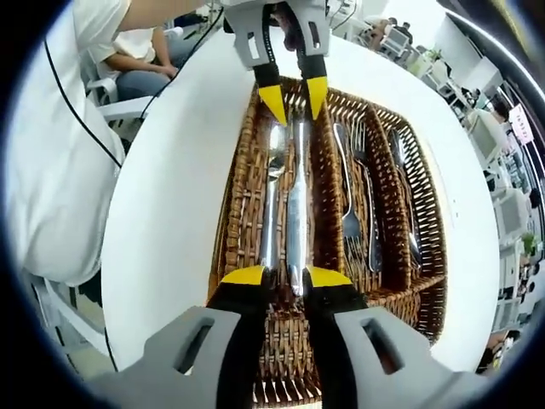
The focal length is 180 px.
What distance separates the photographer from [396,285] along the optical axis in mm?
143

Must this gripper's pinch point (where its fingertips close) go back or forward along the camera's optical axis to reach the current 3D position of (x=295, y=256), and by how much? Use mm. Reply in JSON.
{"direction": "forward", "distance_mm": 34}

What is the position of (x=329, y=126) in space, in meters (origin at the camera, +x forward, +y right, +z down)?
(0.179, 0.051, -0.069)

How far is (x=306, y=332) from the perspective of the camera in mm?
132

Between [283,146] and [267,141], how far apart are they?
0.80 inches

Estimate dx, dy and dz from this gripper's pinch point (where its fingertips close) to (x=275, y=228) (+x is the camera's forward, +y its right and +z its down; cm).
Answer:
(4.2, -1.7, -2.0)

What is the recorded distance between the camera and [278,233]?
0.169 meters

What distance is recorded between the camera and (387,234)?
0.585ft

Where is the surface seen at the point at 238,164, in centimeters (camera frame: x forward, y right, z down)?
(13.8, -3.4, -2.2)

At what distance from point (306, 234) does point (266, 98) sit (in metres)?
0.138

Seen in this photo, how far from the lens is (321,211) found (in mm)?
177

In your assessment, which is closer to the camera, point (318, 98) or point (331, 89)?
point (318, 98)

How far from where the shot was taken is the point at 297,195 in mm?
186

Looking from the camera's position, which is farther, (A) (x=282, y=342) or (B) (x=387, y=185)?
(B) (x=387, y=185)

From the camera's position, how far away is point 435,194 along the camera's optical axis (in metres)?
0.179

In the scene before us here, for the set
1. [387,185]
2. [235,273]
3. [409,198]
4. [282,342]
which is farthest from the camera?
[409,198]

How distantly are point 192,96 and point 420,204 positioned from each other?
1.220 ft

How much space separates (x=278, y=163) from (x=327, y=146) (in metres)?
0.056

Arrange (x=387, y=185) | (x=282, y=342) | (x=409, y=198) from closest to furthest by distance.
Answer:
(x=282, y=342)
(x=387, y=185)
(x=409, y=198)

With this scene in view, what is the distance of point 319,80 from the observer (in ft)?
0.468

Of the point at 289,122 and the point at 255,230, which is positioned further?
the point at 289,122

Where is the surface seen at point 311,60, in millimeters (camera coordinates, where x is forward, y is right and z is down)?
(131, 27, -118)

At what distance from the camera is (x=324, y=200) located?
0.174 metres

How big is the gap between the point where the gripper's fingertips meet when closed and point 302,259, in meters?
0.036

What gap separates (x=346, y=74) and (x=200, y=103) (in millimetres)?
330

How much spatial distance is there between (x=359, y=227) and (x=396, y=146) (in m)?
0.145

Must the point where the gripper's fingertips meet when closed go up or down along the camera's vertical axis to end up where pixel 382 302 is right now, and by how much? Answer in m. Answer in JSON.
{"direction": "down", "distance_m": 0.038}
